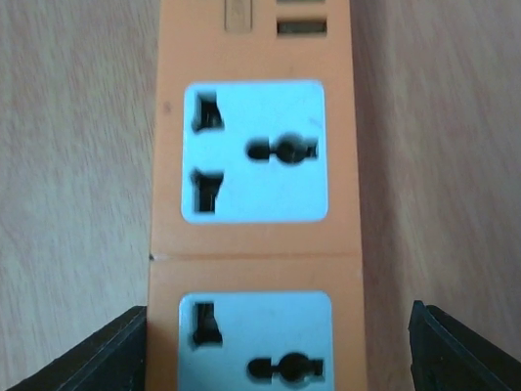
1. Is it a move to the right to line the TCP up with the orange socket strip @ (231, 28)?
no
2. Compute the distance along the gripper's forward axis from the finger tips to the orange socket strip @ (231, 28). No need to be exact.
Approx. 0.03m.
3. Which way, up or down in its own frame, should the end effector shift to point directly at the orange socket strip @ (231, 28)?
Up.
